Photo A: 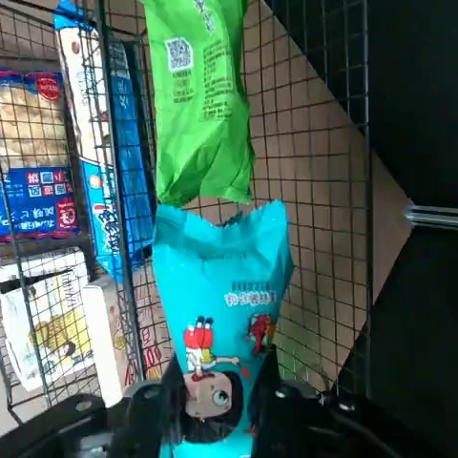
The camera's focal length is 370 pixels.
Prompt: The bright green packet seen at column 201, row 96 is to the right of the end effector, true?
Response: no

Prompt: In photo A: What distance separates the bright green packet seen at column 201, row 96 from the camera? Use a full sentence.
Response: The bright green packet seen at column 201, row 96 has a depth from the camera of 17.7 centimetres.

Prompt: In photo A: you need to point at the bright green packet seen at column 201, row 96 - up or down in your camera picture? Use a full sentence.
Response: To face the bright green packet seen at column 201, row 96 head-on, the arm should shift in its camera frame up.

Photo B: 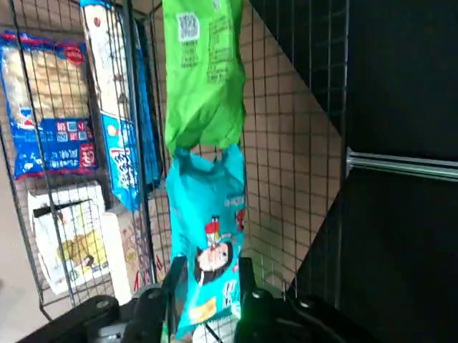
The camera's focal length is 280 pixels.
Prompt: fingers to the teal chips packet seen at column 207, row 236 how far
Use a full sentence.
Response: From the fingertips, the distance to the teal chips packet seen at column 207, row 236 comes to 2.1 centimetres.

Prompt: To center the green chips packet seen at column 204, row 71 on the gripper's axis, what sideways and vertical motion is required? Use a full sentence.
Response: The gripper is lined up with the green chips packet seen at column 204, row 71 once it moves 0.6 centimetres left and 11.2 centimetres up.

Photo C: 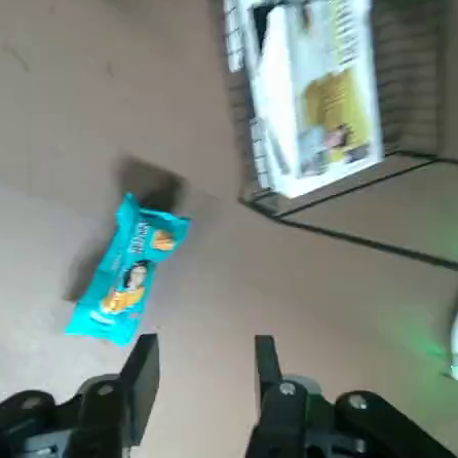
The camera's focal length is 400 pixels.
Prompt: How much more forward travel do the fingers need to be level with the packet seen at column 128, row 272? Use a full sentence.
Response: Depth-wise, along the approach, the packet seen at column 128, row 272 lies in front of the fingers by 13.3 centimetres.

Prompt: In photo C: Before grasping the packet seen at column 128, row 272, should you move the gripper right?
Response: no

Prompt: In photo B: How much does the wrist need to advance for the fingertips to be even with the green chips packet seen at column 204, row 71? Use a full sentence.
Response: Along where the gripper points, the separation between its tips and the green chips packet seen at column 204, row 71 is 1.8 centimetres.

